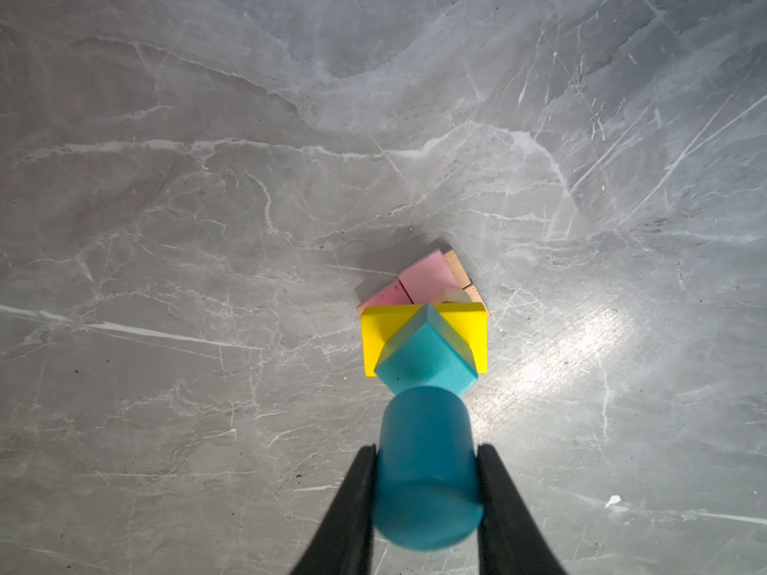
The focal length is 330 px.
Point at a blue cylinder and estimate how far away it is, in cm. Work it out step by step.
Location: (426, 503)
Endpoints: (378, 464), (476, 472)
Size in pixels = sqrt((476 - 378)**2 + (472 - 464)**2) = 98 px
Actual size ~ 2.5 cm
Distance = focal length * actual size / size in pixels = 330 * 2.5 / 98 = 8.4 cm
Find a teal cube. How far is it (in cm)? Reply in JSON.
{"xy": [426, 355], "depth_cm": 12.7}
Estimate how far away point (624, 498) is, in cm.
25.4
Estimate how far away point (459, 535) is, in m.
0.082
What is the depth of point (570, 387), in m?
0.239
